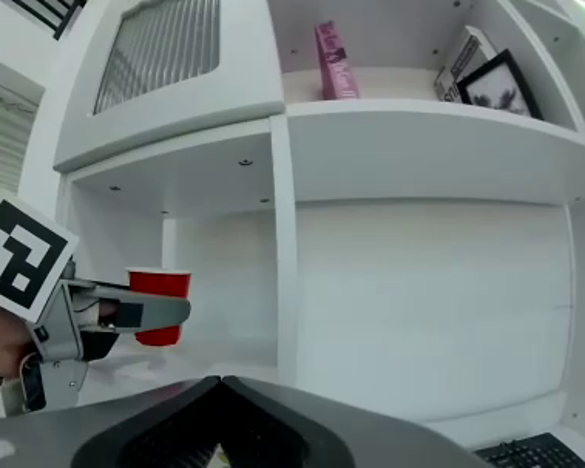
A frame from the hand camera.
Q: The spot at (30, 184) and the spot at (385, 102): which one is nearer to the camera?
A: the spot at (385, 102)
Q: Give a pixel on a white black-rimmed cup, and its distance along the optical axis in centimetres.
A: not in the image
